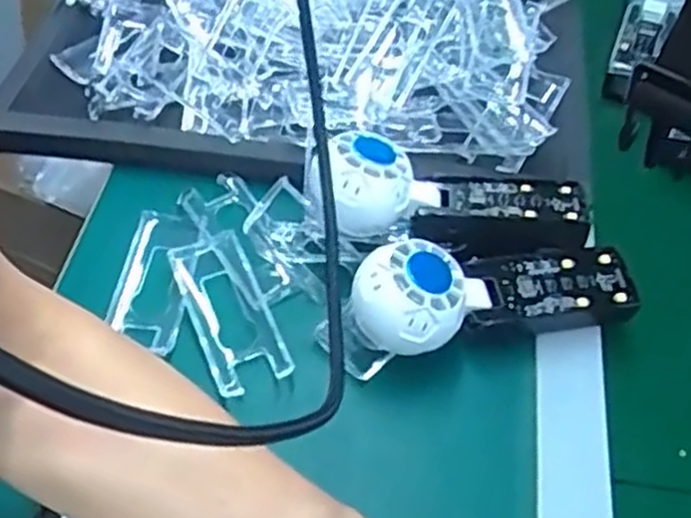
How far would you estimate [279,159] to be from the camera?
0.530 metres

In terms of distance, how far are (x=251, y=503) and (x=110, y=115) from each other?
0.360 meters

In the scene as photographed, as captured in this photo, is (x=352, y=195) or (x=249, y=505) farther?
(x=352, y=195)

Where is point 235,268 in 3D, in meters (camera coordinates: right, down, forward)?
(-0.069, 0.006, 0.493)

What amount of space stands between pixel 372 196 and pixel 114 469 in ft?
0.735

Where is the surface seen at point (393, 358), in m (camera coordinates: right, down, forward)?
(0.028, 0.057, 0.449)

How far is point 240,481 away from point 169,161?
0.989 ft

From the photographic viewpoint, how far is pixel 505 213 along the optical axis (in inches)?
18.64

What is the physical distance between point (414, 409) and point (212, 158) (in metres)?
0.220

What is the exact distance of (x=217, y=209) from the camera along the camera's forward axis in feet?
1.697

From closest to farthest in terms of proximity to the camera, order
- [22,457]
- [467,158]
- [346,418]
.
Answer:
[22,457] < [346,418] < [467,158]

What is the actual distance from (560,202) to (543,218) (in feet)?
0.054

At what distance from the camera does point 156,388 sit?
1.020ft

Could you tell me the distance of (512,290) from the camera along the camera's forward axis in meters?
0.453

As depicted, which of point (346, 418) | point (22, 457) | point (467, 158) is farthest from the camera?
point (467, 158)

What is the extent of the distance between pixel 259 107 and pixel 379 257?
191mm

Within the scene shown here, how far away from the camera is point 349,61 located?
0.583 metres

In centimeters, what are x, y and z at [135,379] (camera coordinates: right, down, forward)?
(-8.2, 4.7, 30.9)

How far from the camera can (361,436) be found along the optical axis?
0.459 meters

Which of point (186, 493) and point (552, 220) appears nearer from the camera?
point (186, 493)

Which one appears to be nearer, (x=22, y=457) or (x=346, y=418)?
(x=22, y=457)

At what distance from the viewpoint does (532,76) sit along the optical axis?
576 millimetres

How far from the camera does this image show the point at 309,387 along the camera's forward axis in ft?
1.465
